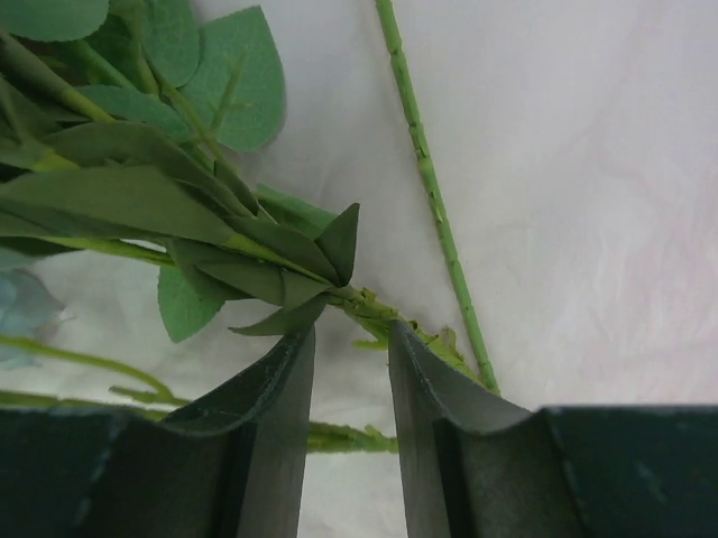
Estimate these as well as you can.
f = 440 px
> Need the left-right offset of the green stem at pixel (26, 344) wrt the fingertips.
left by 90 mm
